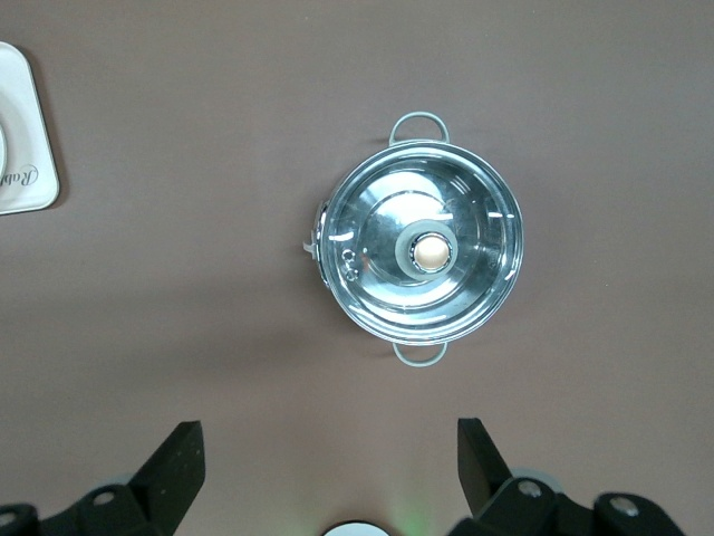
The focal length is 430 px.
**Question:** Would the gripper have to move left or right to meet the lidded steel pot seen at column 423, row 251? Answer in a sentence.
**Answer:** To bring the tool in line with the lidded steel pot seen at column 423, row 251, nudge it right.

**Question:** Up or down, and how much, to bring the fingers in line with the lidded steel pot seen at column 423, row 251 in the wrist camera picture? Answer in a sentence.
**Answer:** For the arm to point straight at the lidded steel pot seen at column 423, row 251, its up/down shift in the gripper's own frame is 4 cm up.

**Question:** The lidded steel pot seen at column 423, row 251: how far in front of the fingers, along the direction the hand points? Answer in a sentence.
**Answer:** The gripper's remaining advance to be level with the lidded steel pot seen at column 423, row 251 is 30 cm.

